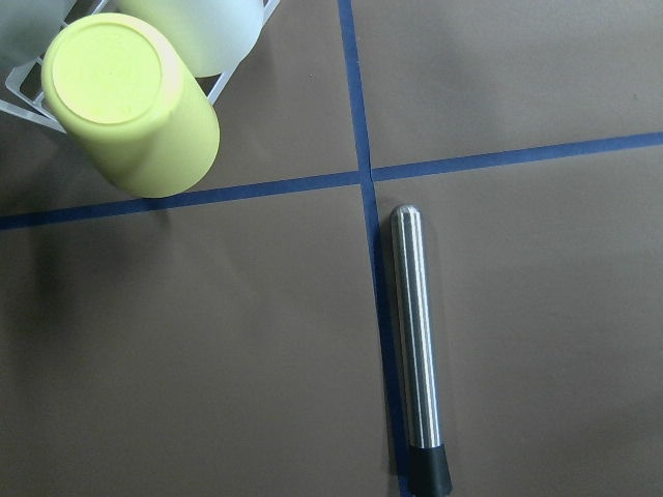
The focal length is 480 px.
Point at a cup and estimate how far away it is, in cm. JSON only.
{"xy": [120, 90], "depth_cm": 20.0}
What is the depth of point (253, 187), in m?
0.356
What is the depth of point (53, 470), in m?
0.360
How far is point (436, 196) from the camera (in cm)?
35.6
